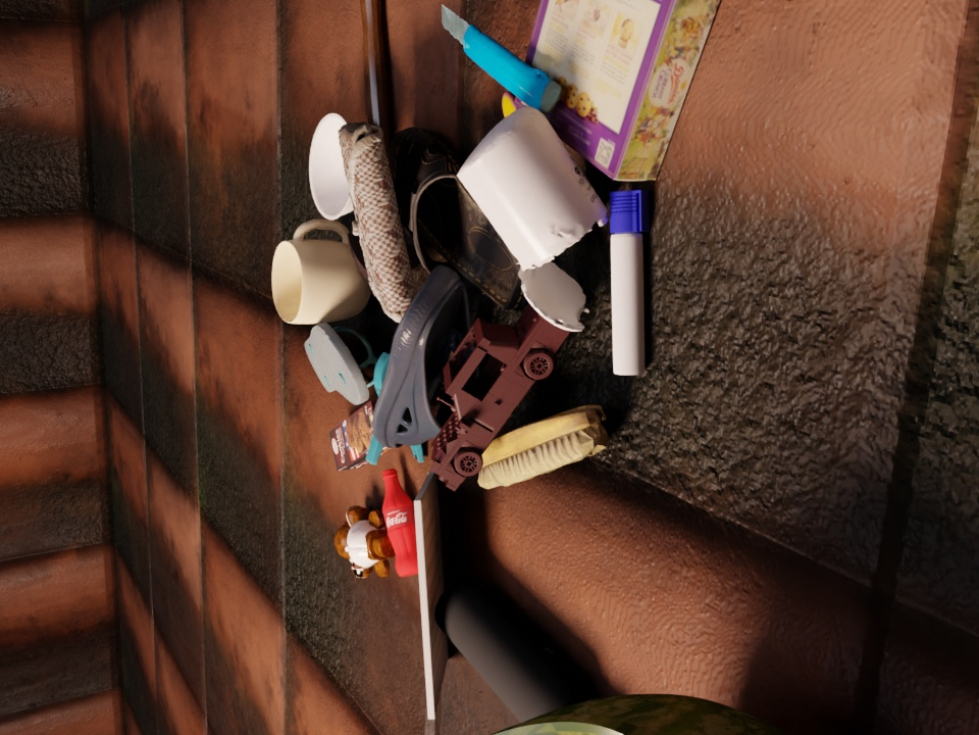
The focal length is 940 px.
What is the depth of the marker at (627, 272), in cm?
68.8
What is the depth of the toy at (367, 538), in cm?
111.2
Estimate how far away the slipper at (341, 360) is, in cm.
111.2
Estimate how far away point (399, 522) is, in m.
1.030
